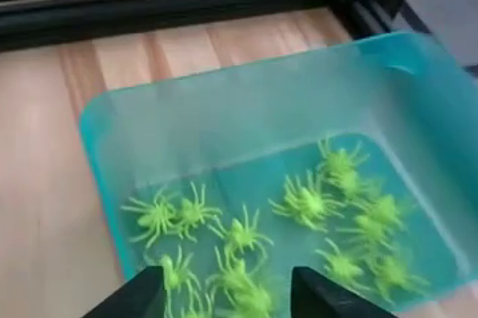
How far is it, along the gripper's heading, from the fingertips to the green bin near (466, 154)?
11.7 cm.
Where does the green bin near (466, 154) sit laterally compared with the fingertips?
12.4 cm to the right.
